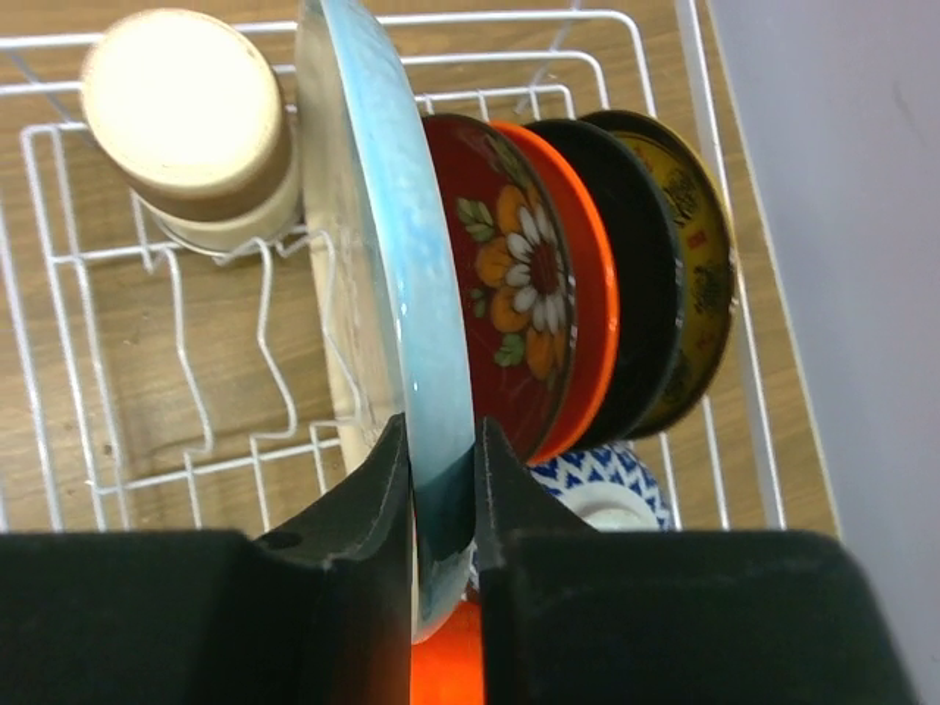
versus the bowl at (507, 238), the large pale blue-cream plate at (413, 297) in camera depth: closer
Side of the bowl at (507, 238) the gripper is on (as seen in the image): left
